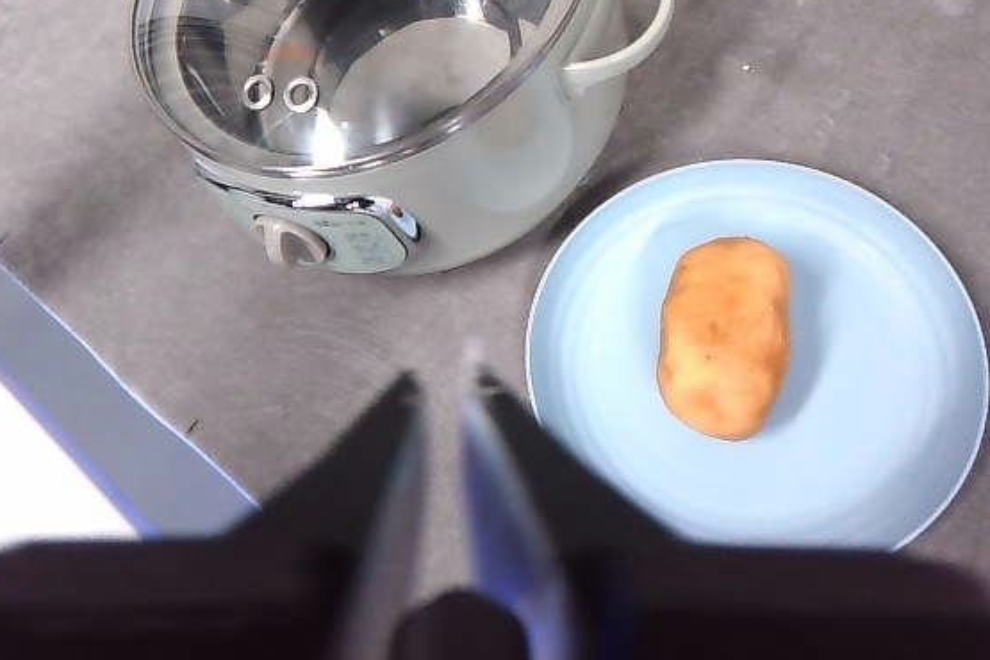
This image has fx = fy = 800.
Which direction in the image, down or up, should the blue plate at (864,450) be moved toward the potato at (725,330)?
up
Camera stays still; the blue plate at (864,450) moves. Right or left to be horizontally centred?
left
